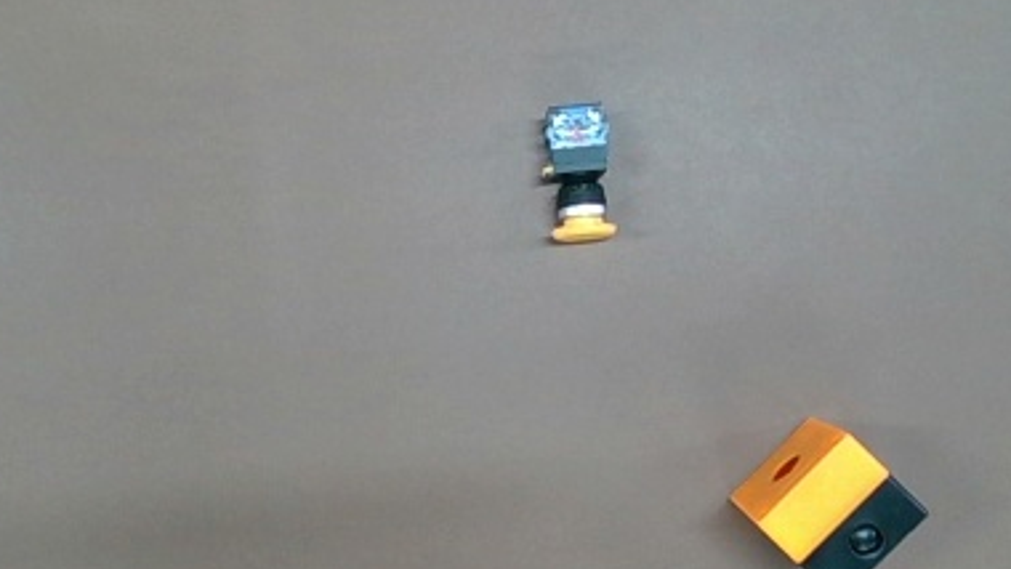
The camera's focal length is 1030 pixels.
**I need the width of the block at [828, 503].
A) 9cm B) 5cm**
A

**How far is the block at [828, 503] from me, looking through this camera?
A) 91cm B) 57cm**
B

